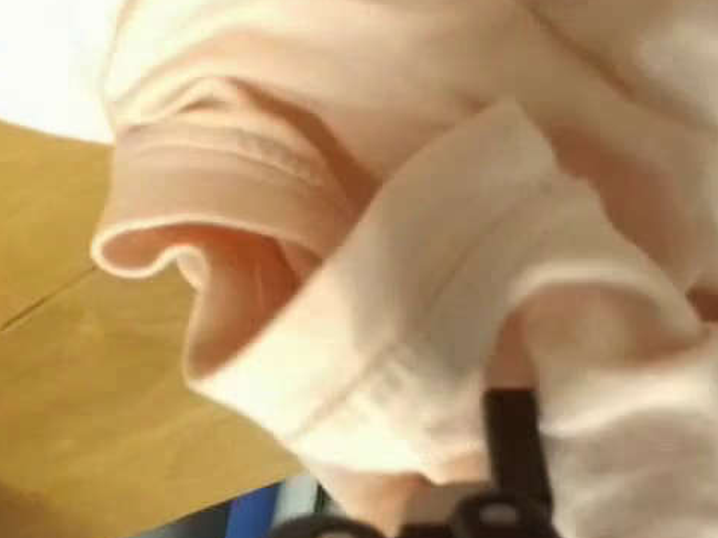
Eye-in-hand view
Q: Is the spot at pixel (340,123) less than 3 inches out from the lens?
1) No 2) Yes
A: 1
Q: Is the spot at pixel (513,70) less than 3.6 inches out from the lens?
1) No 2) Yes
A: 1
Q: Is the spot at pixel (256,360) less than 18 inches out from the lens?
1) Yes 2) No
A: 1
